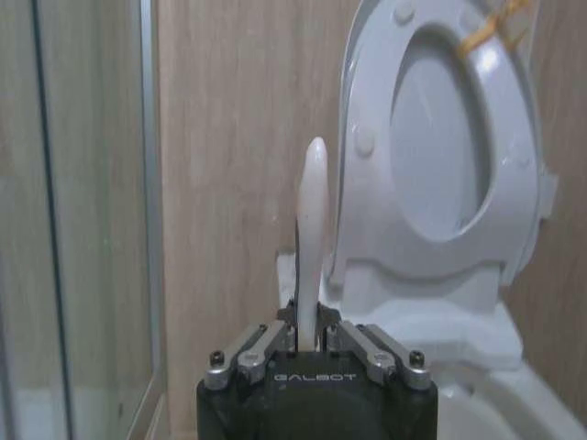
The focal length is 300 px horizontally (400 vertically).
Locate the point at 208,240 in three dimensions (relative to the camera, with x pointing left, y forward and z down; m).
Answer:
(0.234, 0.808, 0.032)

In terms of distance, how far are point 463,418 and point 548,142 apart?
688 mm

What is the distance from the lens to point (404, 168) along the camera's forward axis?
0.59 m

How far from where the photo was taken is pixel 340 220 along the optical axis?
50.1cm

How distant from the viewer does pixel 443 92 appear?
0.60 meters

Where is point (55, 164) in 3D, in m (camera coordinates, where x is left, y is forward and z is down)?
(0.360, 0.446, -0.068)

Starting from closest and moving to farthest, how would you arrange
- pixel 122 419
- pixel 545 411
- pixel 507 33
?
pixel 545 411 → pixel 507 33 → pixel 122 419

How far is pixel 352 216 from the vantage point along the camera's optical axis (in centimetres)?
50.4

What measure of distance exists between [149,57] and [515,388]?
0.91 metres

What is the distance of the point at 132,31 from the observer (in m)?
0.69

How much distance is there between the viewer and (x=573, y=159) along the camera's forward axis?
2.564 feet

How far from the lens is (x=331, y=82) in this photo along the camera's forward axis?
813 mm

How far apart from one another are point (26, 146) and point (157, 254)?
1.411 feet

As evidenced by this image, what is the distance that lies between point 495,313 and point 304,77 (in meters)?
0.60

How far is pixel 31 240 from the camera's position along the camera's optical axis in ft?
1.34

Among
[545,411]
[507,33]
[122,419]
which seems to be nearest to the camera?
[545,411]

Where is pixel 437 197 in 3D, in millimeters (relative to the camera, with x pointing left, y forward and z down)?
(-287, 597, -41)

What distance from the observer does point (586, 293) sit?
0.74 meters

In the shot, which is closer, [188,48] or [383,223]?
[383,223]

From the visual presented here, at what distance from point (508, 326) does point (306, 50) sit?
0.66 metres

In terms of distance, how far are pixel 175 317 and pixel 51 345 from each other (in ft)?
1.15

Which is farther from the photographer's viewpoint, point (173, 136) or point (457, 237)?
point (173, 136)

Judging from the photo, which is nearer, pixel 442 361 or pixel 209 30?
pixel 442 361
